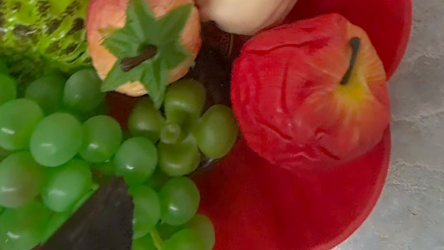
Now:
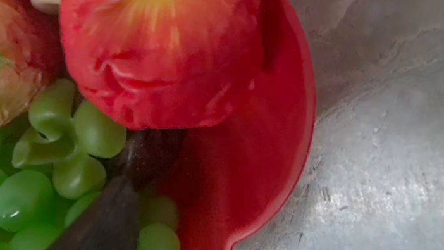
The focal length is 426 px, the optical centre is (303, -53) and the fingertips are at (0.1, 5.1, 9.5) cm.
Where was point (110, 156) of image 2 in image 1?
[213, 157]
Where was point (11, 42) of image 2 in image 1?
[191, 43]
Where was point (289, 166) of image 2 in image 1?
[341, 227]
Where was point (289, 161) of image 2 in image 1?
[342, 223]
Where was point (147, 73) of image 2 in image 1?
[336, 149]
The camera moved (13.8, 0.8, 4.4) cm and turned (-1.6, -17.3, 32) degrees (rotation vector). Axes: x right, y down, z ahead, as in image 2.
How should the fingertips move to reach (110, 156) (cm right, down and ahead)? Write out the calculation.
Match in image 1: (213, 157)
Lens distortion: small
With the camera's turn undone = (213, 157) rotated by (1.6, 17.3, -32) degrees = (460, 128)
Disparity in x = 460 - 110 = 350 px
Pixels from centre = 460 - 303 = 157 px
Depth = (focal length · move right - pixels from centre · move ahead) / disparity = (426 · 13.8 - 157 · 4.4) / 350 = (5878.8 - 690.8) / 350 = 5188 / 350 = 14.8 cm
Right of the camera ≈ -6.7 cm
Down from the camera ≈ 6.7 cm
From the fingertips = (right, down, depth) - fingertips = (-6.7, 6.7, 14.8) - (0.1, 5.1, 9.5) = (-6.8, 1.6, 5.3) cm
Would the fingertips close on that exact spot? no
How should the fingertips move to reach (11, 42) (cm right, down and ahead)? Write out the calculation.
Match in image 1: (191, 43)
Lens distortion: small
With the camera's turn undone = (191, 43) rotated by (1.6, 17.3, -32) degrees = (379, 39)
Disparity in x = 379 - 11 = 368 px
Pixels from centre = 379 - 303 = 76 px
Depth = (focal length · move right - pixels from centre · move ahead) / disparity = (426 · 13.8 - 76 · 4.4) / 368 = (5878.8 - 334.4) / 368 = 5544.4 / 368 = 15.1 cm
Right of the camera ≈ -10.4 cm
Down from the camera ≈ 3.1 cm
From the fingertips = (right, down, depth) - fingertips = (-10.4, 3.1, 15.1) - (0.1, 5.1, 9.5) = (-10.5, -2.0, 5.6) cm
Would the fingertips close on that exact spot? no
